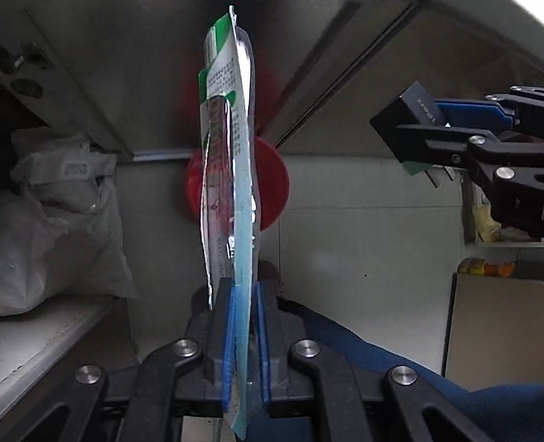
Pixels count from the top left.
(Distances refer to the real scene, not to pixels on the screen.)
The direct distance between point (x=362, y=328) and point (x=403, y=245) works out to 33.1 cm.
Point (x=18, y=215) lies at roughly 38.1 cm from the camera.
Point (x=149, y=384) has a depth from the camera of 6.5 cm.
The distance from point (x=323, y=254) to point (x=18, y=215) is 83.5 cm.
